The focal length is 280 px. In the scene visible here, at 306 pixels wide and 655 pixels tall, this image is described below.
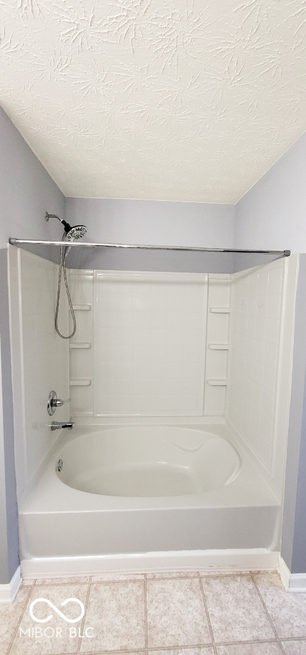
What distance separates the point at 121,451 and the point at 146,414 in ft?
1.09

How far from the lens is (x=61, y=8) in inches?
28.3

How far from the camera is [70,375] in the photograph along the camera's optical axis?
2172 mm

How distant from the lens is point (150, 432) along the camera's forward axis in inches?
85.3

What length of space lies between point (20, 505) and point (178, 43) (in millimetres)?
1901

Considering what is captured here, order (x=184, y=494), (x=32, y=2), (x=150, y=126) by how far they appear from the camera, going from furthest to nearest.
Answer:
(x=184, y=494) → (x=150, y=126) → (x=32, y=2)

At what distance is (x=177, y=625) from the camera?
1156 millimetres

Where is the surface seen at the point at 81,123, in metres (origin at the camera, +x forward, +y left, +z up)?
(1.19, 0.31, 0.88)

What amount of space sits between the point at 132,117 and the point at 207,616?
2132mm

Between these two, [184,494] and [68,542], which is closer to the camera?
[68,542]

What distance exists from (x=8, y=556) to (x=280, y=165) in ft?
7.52

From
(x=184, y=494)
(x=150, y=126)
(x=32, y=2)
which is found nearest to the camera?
(x=32, y=2)

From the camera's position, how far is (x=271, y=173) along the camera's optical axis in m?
1.55

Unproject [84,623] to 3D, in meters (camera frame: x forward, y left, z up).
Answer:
(1.15, 0.28, -1.23)

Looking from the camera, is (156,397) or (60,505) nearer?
(60,505)

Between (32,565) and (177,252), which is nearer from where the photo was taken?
(32,565)

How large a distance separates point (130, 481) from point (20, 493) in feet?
2.89

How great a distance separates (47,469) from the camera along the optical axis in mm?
1625

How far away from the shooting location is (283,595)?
130 centimetres

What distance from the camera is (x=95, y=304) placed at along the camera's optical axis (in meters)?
2.12

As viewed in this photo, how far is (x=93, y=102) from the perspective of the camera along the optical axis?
3.48ft

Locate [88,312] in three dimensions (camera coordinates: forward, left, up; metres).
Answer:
(2.12, 0.49, 0.12)

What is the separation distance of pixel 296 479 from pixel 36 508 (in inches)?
48.5
